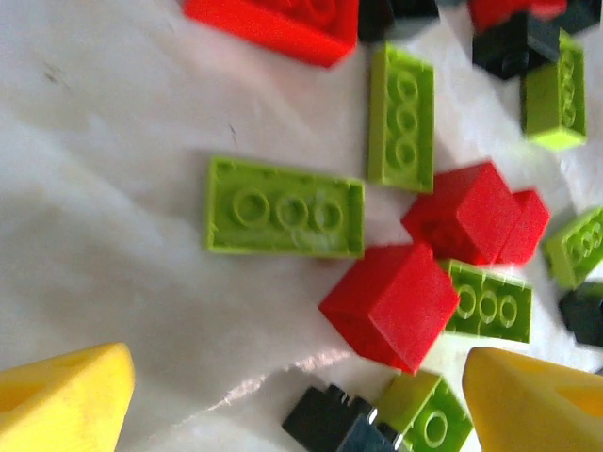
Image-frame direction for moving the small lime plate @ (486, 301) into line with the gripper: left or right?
Left.
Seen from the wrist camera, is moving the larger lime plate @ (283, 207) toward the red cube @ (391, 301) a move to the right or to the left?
Right.
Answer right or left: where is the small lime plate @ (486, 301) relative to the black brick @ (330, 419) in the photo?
Right.
